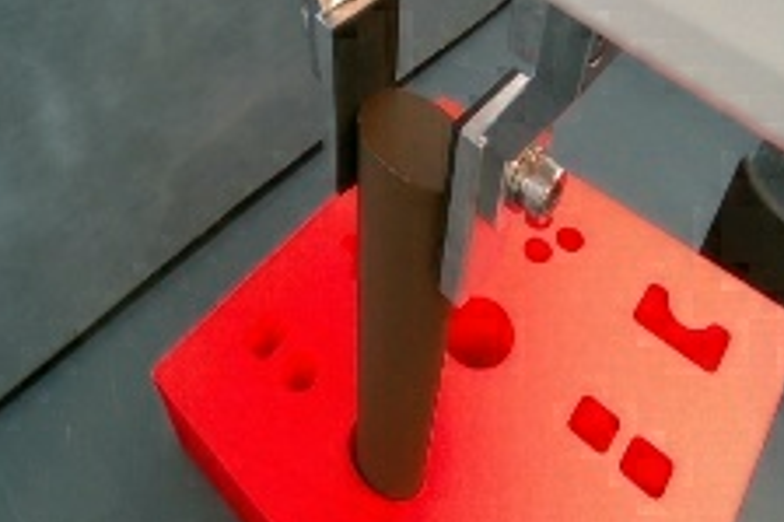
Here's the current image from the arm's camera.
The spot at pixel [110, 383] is 0.00 m above the table.
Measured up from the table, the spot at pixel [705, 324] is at 0.05 m.
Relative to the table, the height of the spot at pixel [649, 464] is 0.04 m.
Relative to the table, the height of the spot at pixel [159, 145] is 0.05 m.
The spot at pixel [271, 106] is 0.03 m above the table.
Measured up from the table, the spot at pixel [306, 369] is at 0.04 m.
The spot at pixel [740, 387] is 0.05 m above the table.
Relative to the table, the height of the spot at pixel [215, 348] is 0.05 m.
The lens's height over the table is 0.26 m.
